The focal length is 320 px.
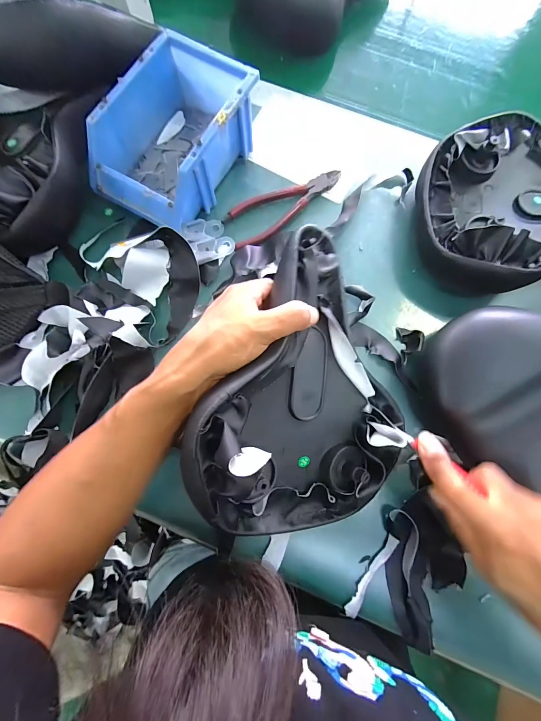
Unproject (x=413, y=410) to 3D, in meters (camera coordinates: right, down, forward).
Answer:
(0.150, 0.052, 0.332)

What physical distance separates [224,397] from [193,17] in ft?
2.106

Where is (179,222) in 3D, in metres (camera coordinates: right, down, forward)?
(-0.098, -0.149, 0.341)

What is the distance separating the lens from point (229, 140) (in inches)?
14.37

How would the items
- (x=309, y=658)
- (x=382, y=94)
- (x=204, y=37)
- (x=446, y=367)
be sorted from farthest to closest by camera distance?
1. (x=204, y=37)
2. (x=382, y=94)
3. (x=446, y=367)
4. (x=309, y=658)

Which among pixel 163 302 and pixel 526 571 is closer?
pixel 526 571

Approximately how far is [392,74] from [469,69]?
10.5 cm

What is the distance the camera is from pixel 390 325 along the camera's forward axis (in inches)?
13.93

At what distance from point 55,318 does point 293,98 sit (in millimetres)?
405

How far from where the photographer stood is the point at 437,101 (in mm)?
427

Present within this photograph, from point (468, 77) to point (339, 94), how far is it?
0.582 feet

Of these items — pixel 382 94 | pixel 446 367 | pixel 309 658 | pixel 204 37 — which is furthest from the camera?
pixel 204 37

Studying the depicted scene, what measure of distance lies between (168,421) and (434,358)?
0.245 m

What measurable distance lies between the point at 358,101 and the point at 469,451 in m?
0.460

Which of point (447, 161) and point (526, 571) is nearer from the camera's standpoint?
point (526, 571)

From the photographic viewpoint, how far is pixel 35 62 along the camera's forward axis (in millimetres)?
315

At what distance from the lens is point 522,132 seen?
335mm

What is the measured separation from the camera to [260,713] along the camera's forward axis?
13.9 cm

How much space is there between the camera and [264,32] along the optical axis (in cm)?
46.5

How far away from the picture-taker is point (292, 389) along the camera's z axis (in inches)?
9.94

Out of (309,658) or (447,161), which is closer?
(309,658)

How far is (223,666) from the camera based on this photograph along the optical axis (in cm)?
14.8

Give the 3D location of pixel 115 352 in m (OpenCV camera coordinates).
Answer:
(-0.158, -0.009, 0.322)
